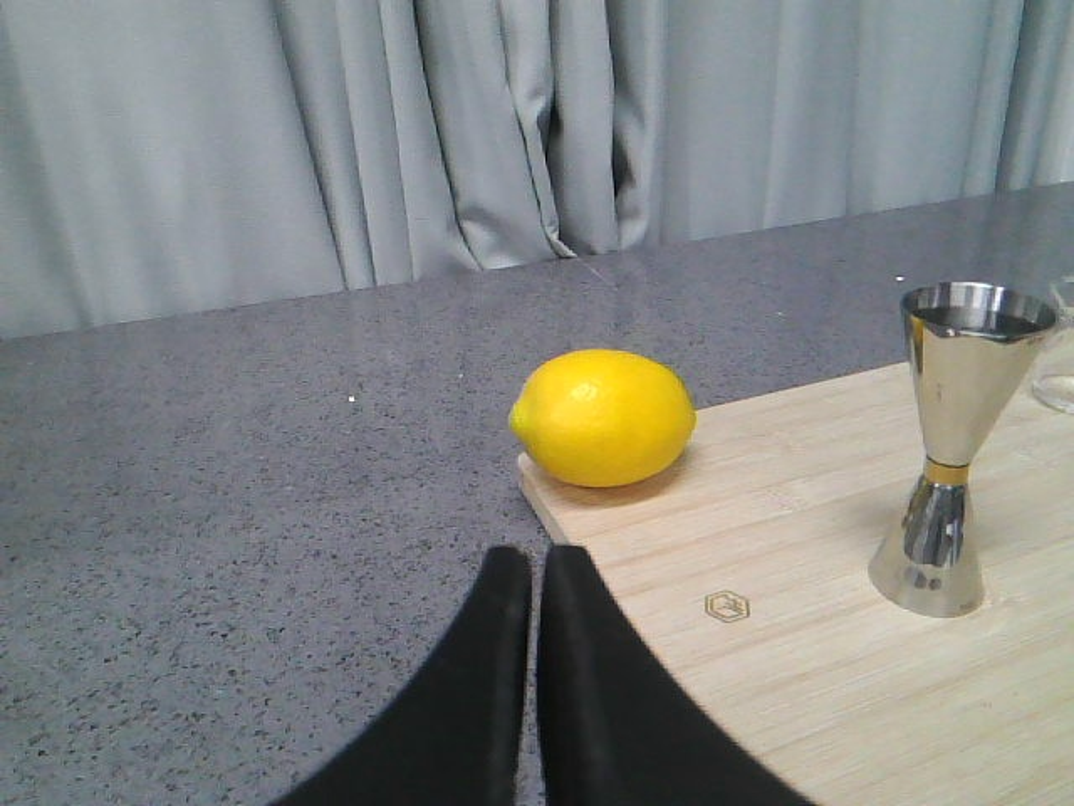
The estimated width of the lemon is 8 centimeters.
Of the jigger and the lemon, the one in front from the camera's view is the jigger.
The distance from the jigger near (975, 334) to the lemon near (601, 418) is 15 centimeters.
